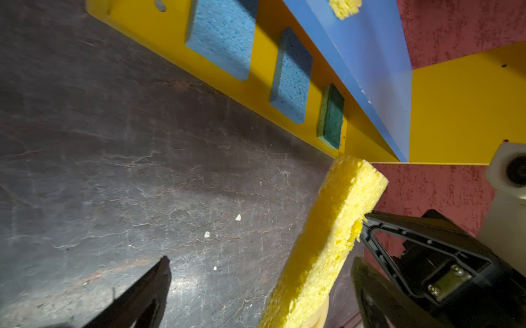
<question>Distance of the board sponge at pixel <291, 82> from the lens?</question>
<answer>roughly 290 mm</answer>
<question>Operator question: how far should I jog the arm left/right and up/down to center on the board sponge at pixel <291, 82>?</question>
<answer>51 mm to the right / 63 mm up</answer>
